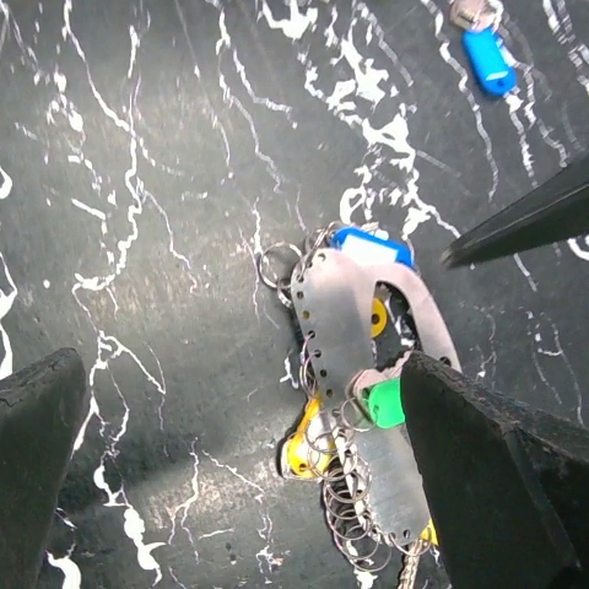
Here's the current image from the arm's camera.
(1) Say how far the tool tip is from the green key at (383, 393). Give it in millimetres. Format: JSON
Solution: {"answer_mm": 135}
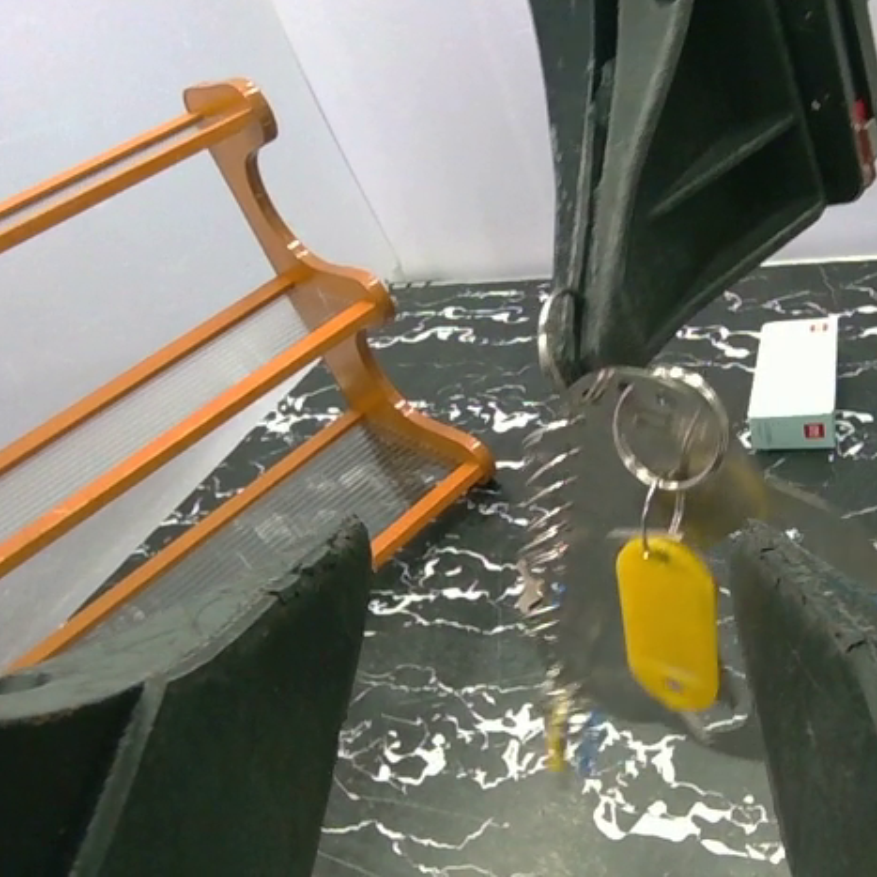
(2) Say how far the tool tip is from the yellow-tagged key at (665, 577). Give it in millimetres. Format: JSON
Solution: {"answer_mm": 24}
